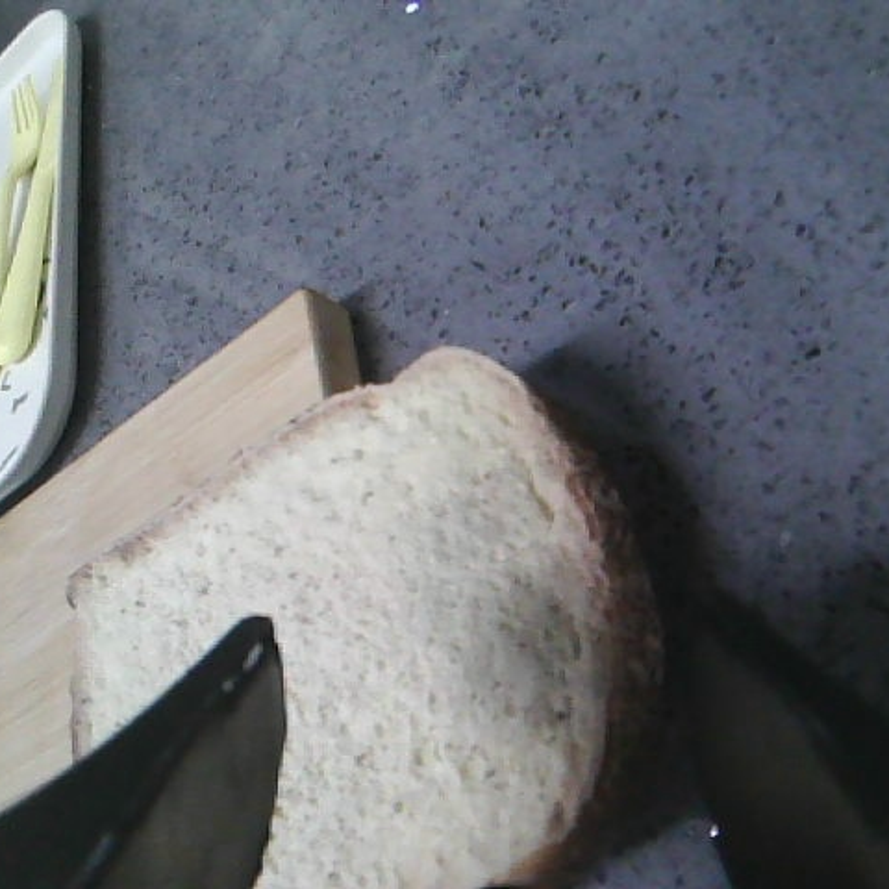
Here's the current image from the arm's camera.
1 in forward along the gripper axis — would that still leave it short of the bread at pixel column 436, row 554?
yep

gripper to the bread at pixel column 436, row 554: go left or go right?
left

